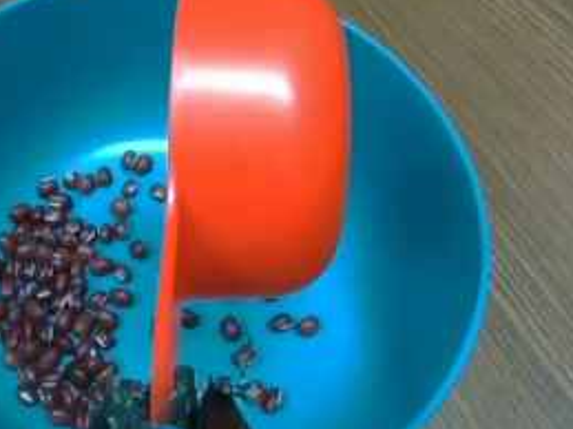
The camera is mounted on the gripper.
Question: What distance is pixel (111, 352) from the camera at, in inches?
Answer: about 8.8 in

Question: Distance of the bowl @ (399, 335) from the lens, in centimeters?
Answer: about 21.9 cm

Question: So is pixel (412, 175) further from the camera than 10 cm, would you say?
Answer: yes

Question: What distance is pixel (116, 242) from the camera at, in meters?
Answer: about 0.246 m

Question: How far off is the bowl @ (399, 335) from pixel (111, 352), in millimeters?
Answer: about 88 mm

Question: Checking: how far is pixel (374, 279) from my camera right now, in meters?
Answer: about 0.241 m

